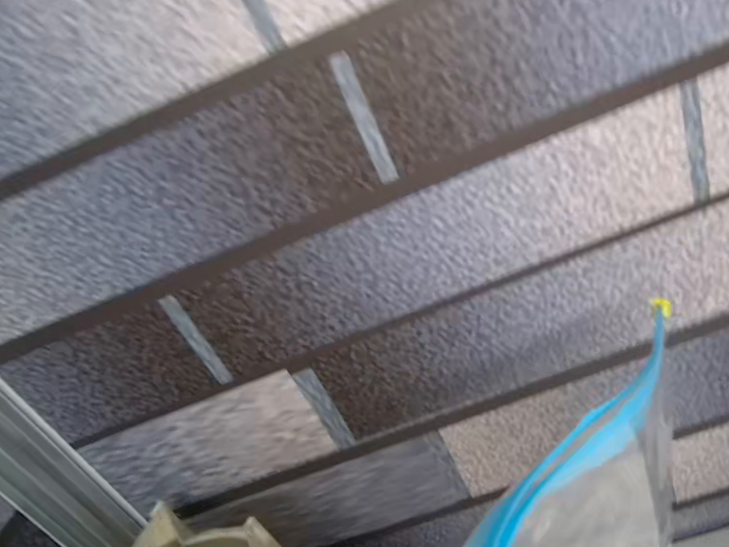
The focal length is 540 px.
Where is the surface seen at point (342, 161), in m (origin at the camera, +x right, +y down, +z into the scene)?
(-0.010, -0.060, 0.334)

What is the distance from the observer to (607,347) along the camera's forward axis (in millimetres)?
370

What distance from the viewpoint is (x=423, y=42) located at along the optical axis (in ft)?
0.989

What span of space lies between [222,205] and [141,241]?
0.057 m

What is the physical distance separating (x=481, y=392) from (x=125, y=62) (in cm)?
28.9

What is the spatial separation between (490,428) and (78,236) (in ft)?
0.990

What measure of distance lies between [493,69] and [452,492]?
310 mm

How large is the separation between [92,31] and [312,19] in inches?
4.39

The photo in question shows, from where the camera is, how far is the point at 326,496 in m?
0.449

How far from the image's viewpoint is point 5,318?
402 mm

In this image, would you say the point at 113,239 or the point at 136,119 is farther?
the point at 113,239

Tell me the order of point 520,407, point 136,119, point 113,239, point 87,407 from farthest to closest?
point 87,407 → point 520,407 → point 113,239 → point 136,119

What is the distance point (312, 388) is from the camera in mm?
405

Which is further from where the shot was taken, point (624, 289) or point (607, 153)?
point (624, 289)

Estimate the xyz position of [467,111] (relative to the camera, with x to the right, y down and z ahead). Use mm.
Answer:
(62, -86, 313)

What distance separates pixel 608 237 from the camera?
0.337m

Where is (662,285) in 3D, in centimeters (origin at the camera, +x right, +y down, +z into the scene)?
(20.8, 0.7, 34.5)

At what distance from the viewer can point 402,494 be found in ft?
1.453

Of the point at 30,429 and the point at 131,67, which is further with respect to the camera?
the point at 30,429

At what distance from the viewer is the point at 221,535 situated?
38.1 centimetres

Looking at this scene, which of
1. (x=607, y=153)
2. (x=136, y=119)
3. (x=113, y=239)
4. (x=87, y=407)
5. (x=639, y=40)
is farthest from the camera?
(x=87, y=407)

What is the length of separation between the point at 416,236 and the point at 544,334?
11.5cm

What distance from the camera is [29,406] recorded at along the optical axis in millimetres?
431
